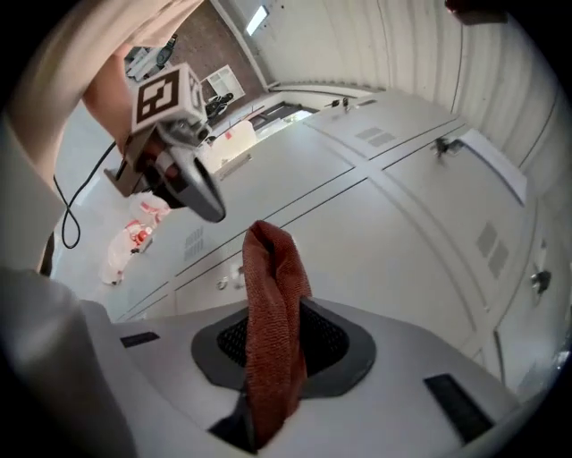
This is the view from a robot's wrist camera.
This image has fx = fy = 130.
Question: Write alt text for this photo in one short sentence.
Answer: A fisheye wrist-camera view of a gripper holding a reddish-brown cloth in front of pale metal cabinets.

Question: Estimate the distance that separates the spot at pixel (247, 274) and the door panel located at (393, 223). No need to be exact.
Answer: Around 18 cm.

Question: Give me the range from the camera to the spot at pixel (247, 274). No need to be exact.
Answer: Around 10 cm.

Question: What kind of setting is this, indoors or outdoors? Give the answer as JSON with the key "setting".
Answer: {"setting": "indoors"}

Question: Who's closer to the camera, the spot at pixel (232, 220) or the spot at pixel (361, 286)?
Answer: The spot at pixel (361, 286).

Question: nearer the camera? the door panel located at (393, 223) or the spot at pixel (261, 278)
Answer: The spot at pixel (261, 278).

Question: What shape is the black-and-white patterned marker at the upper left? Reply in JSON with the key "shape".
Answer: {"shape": "square"}

